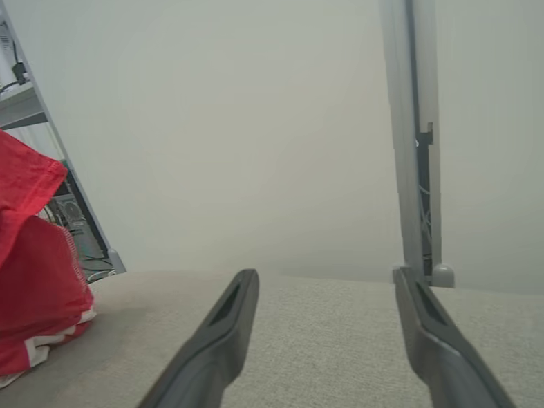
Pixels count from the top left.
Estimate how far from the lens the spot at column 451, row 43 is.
Approx. 18.9 inches

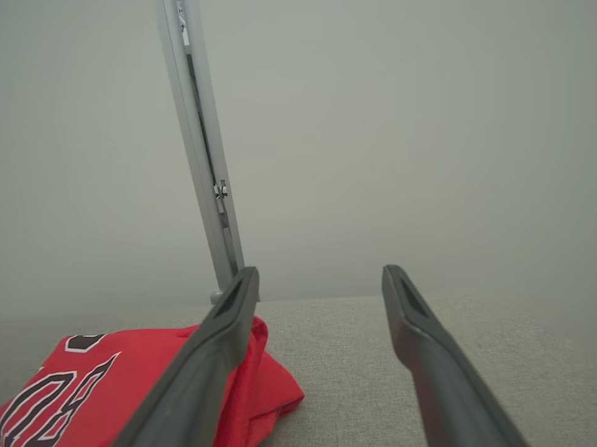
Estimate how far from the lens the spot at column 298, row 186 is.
Approx. 25.2 inches

